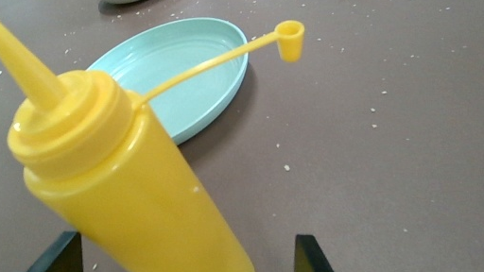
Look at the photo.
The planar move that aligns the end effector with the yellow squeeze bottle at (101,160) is 2.3 cm to the left and 5.1 cm up.
